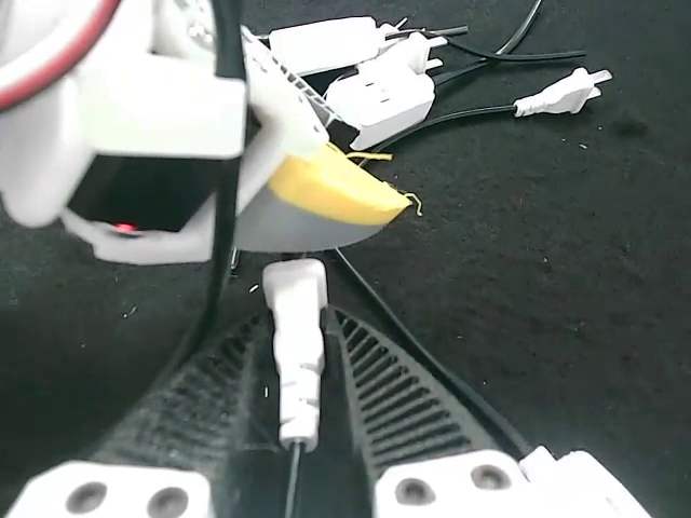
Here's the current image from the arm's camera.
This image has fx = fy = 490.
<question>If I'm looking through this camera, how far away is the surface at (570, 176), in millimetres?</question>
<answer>About 244 mm.</answer>
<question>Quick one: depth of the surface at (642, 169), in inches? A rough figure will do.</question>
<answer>About 10 in.</answer>
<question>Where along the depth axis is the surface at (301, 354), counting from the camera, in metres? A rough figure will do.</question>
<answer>About 0.12 m.</answer>
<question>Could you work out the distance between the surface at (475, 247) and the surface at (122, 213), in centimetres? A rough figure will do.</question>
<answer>About 16 cm.</answer>
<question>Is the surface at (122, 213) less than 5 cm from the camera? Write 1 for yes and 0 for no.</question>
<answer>0</answer>
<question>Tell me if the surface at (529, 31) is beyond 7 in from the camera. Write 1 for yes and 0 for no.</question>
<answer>1</answer>
